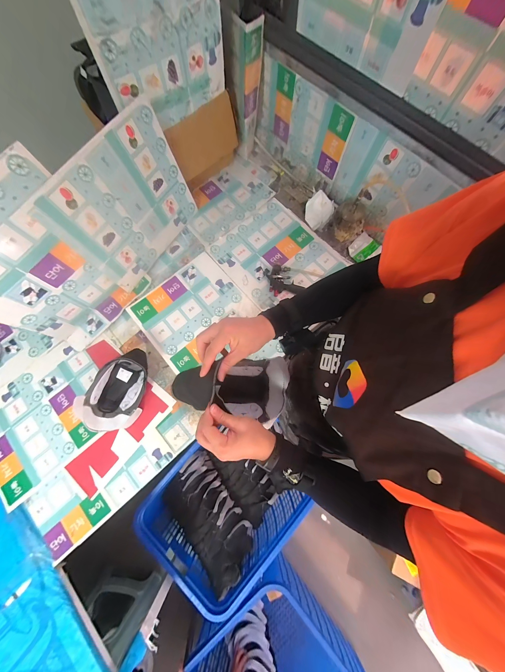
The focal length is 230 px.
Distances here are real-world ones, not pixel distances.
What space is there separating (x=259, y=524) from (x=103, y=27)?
195.2cm

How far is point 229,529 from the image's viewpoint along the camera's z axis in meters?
1.171

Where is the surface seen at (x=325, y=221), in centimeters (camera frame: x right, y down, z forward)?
(31.2, -48.9, 96.8)

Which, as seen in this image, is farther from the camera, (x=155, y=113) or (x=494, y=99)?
(x=155, y=113)

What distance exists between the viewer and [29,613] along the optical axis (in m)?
0.686

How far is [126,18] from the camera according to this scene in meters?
0.542

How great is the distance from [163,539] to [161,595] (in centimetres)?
18.8

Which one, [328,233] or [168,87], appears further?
[328,233]

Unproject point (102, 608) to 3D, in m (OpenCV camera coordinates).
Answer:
(-0.761, 1.384, 1.154)

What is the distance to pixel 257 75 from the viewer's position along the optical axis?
853mm

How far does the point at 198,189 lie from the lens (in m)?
1.063

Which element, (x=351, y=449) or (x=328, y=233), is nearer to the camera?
(x=351, y=449)

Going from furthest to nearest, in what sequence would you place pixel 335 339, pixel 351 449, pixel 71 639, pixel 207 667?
pixel 207 667 > pixel 71 639 > pixel 335 339 > pixel 351 449

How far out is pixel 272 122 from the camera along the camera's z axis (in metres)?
0.986

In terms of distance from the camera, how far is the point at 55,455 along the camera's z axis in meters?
0.786

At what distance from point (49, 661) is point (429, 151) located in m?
1.842

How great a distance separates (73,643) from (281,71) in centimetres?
197.0

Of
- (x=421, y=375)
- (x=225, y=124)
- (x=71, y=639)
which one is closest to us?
(x=421, y=375)

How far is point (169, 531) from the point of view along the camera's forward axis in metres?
1.156

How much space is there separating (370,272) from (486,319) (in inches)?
10.38

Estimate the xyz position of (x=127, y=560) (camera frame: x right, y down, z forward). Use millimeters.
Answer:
(-698, 1256, 1271)

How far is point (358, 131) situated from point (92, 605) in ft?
7.792

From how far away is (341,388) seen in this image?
34.4 centimetres
